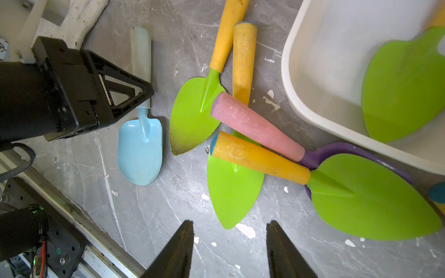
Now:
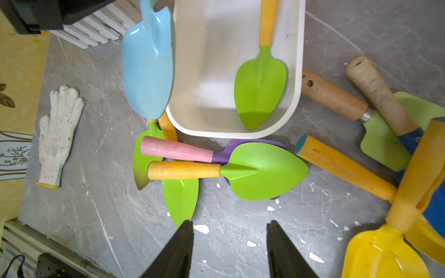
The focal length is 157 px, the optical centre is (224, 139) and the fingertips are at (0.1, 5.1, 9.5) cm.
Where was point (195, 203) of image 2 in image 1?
[254, 203]
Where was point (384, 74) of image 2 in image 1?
out of view
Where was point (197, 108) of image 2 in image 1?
[302, 77]
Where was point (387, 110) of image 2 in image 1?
out of view
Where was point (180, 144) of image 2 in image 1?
[267, 123]
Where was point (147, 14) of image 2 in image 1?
out of view
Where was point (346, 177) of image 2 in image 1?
out of view
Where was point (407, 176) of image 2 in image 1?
out of view
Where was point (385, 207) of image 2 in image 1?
out of view
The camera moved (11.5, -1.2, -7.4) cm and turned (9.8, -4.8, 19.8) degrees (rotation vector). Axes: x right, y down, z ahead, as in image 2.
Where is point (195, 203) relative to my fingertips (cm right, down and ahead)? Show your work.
Match in image 1: (254, 203)
Lens distortion: small
With the camera's turn undone = (254, 203) rotated by (-9.8, 4.8, -19.8) degrees = (298, 220)
Parallax in x = 298 - 195 = 103 px
Pixels from centre = 298 - 224 = 74 px
Depth = (focal length * move right - pixels from centre * move ahead) / parallax = (157 * 11.5 - 74 * (-7.4)) / 103 = (1805.5 - (-547.6)) / 103 = 2353.1 / 103 = 22.8 cm
Right of the camera ≈ -4.3 cm
Down from the camera ≈ 8.8 cm
From the fingertips = (right, down, depth) - fingertips = (-4.3, 8.8, 22.8) - (0.1, 5.1, 9.5) = (-4.4, 3.7, 13.3) cm
Between the fingers? no
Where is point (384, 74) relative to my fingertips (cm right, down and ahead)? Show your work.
Match in image 1: out of view, so can't triangulate
Estimated depth ≈ 18.4 cm
Right of the camera ≈ 18.8 cm
Down from the camera ≈ -7.2 cm
From the fingertips = (right, down, depth) - fingertips = (18.8, -7.2, 18.4) - (0.1, 5.1, 9.5) = (18.7, -12.3, 8.9) cm
Between the fingers? no
